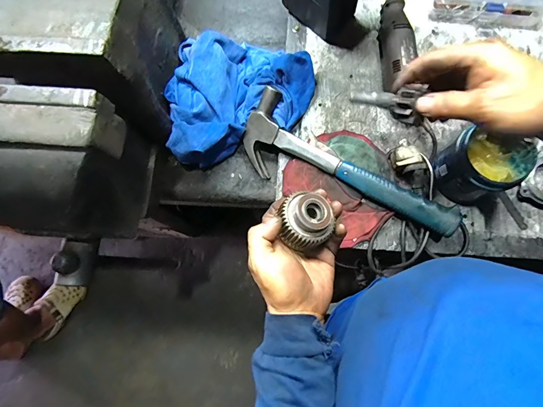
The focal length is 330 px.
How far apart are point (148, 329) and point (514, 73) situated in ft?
4.710

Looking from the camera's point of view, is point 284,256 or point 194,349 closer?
point 284,256

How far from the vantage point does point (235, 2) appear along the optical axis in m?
0.610

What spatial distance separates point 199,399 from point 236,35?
1.268 meters

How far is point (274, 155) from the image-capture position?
0.550 metres

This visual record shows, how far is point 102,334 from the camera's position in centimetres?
137.9

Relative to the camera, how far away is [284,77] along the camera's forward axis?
0.495 metres

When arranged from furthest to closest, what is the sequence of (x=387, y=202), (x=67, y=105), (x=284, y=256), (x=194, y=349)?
(x=194, y=349)
(x=387, y=202)
(x=284, y=256)
(x=67, y=105)

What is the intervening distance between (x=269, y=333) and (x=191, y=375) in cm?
115.1

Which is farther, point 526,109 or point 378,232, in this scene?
point 378,232

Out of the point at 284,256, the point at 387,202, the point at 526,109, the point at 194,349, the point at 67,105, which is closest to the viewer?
the point at 526,109

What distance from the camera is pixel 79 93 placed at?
284 mm

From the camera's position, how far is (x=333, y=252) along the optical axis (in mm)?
385

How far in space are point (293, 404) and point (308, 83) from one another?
422 mm

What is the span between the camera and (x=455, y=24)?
526mm

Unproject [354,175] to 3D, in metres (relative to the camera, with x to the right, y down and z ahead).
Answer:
(0.119, -0.040, 0.468)

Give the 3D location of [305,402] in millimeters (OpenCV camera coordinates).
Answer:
(32, 187, 313)

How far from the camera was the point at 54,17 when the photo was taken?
30.6cm

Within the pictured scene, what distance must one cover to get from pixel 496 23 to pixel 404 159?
0.295m

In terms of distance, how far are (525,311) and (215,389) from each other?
1262 mm

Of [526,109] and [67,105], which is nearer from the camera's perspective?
[526,109]

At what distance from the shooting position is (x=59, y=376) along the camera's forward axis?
1.338 m

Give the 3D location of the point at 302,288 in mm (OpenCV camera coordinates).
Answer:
(32, 86, 335)
